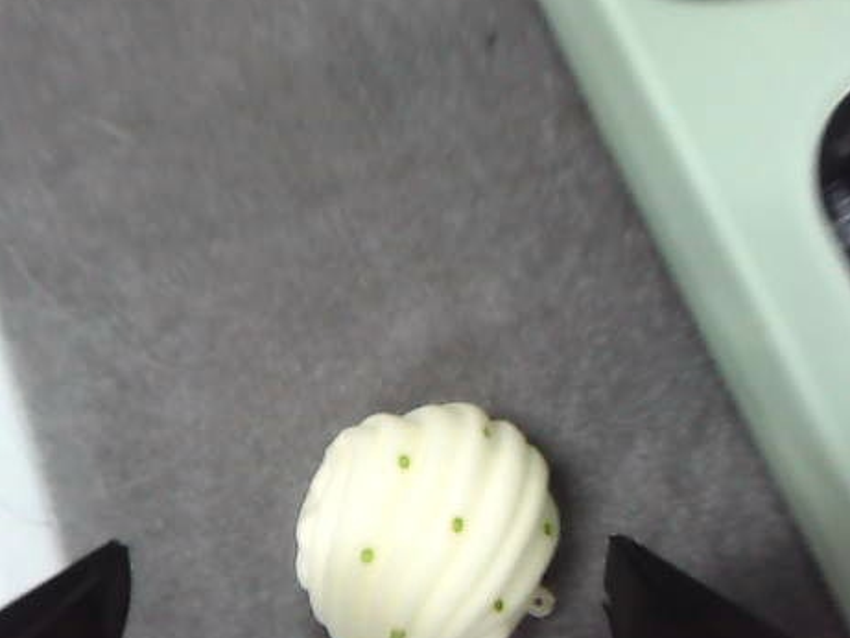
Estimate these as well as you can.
The forward offset of the swirled bun from the gripper's fingertips along the tool axis is 3 cm.
